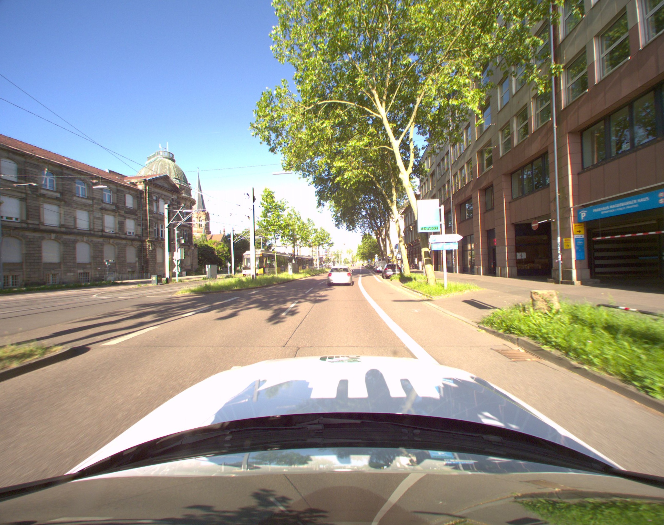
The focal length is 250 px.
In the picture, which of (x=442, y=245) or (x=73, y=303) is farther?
(x=442, y=245)

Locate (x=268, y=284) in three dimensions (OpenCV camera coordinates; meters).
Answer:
(-4.89, 1.66, 17.90)

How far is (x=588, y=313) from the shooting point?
15.6ft

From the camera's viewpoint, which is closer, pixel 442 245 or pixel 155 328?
pixel 155 328

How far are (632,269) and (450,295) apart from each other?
14.6 meters

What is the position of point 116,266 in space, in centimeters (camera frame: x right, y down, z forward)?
(-3458, 91, 3905)

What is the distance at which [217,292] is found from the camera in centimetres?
1416

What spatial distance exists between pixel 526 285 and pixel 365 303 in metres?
9.14

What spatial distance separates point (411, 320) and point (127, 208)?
5182 cm

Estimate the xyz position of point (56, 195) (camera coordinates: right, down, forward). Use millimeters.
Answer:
(-35885, -8238, 31832)

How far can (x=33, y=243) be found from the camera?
96.1 feet

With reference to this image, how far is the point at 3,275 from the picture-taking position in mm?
22651

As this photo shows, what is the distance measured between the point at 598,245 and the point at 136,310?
81.3 ft

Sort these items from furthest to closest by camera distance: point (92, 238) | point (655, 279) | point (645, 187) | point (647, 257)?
1. point (92, 238)
2. point (647, 257)
3. point (655, 279)
4. point (645, 187)

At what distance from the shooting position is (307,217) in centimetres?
4108

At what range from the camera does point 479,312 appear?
281 inches

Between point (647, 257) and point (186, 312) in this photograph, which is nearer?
point (186, 312)

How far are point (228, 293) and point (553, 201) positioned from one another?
708 inches

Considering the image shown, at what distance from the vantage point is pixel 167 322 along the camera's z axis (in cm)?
666

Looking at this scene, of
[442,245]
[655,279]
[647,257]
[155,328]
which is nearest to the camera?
[155,328]

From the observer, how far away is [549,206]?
13.9m

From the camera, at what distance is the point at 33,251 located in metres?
29.2

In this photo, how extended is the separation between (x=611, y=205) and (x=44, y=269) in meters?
51.2
